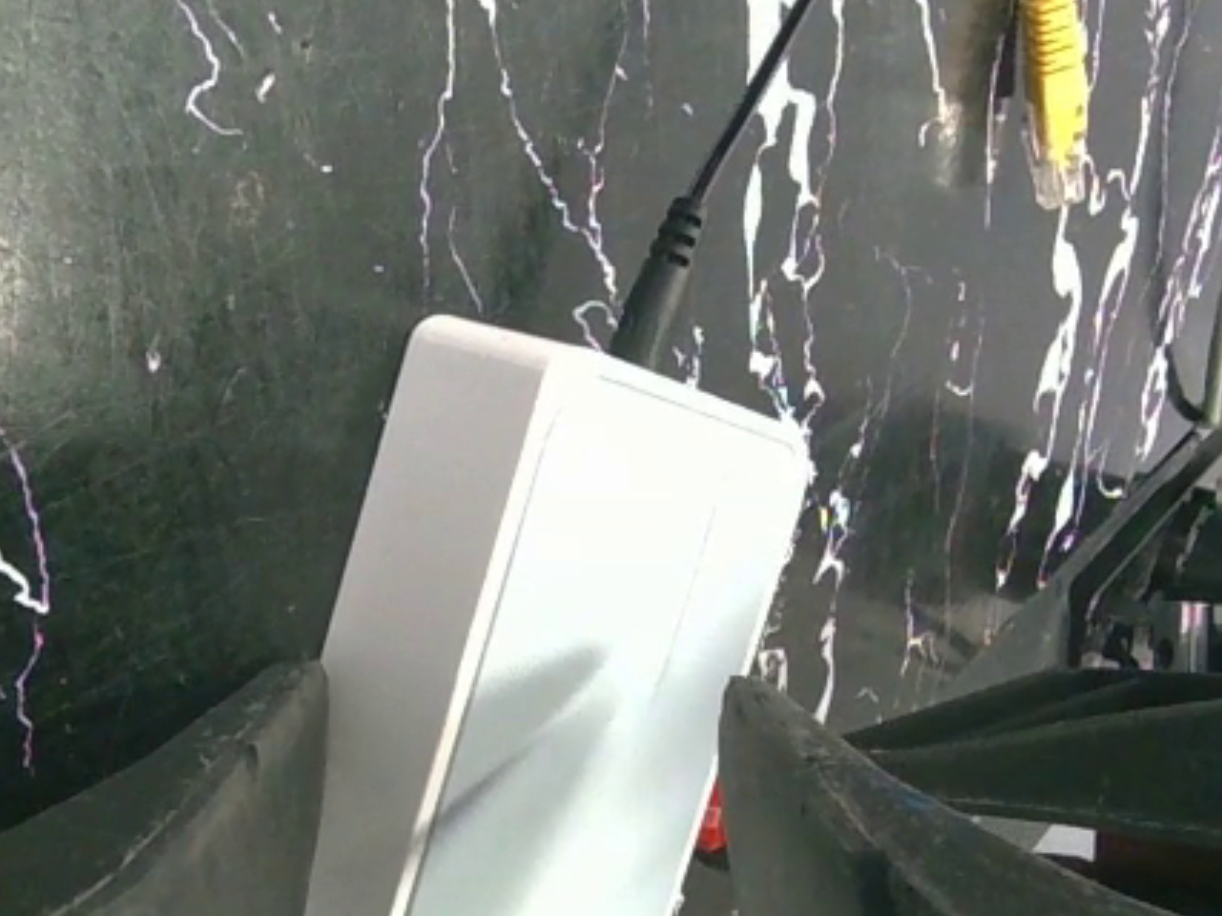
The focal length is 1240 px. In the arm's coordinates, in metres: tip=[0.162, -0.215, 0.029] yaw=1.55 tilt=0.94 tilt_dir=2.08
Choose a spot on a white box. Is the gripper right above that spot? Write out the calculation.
White box: pixel (579, 496)
Going straight down, the gripper lands at: (516, 697)
Gap right in the picture ≈ 0.008 m
Gap up in the picture ≈ 0.024 m
Picture right, in the arm's axes = (cos(yaw), sin(yaw)) = (cos(1.55), sin(1.55)) = (0.021, 1.000)
Picture up, in the arm's axes = (-sin(yaw), cos(yaw)) = (-1.000, 0.021)
Move = gap right · picture right + gap up · picture up = 0.008 · (0.021, 1.000) + 0.024 · (-1.000, 0.021) = (-0.024, 0.009) m
Target = tip + move = (0.162, -0.215) + (-0.024, 0.009) = (0.138, -0.206) m
Length of the move = √((-0.024)² + 0.009²) = 0.026 m
Lined up (within 0.02 m)? 0.026 ≥ 0.02, so no
